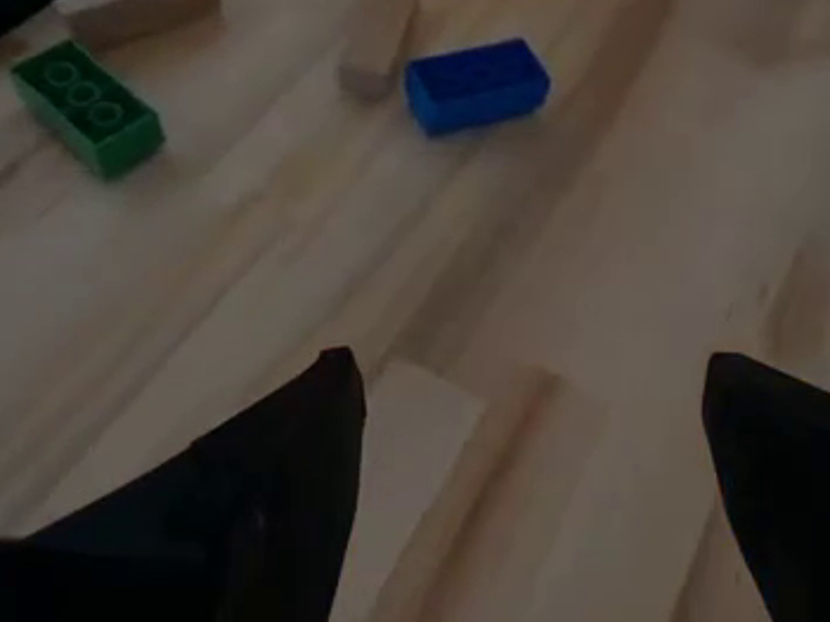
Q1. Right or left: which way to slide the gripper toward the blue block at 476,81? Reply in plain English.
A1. Relative to the gripper, the blue block at 476,81 is on the left.

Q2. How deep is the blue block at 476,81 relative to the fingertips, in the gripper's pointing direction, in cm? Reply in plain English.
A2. Only counting the approach direction, the blue block at 476,81 is forward of the fingertip plane by 27.3 centimeters.

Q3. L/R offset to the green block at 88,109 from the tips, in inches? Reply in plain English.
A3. The lateral offset of the green block at 88,109 from the gripper fingertips is 7.0 inches left.

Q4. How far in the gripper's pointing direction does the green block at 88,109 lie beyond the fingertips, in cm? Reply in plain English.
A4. Along the tool axis, the green block at 88,109 sits beyond the tool tip by 23.3 centimeters.

